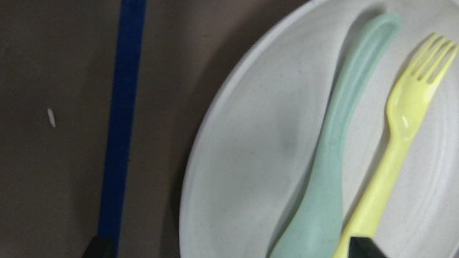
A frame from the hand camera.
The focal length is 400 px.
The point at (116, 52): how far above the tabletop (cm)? 0.0
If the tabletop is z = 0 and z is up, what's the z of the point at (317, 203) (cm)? 1.6
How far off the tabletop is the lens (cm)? 16.0
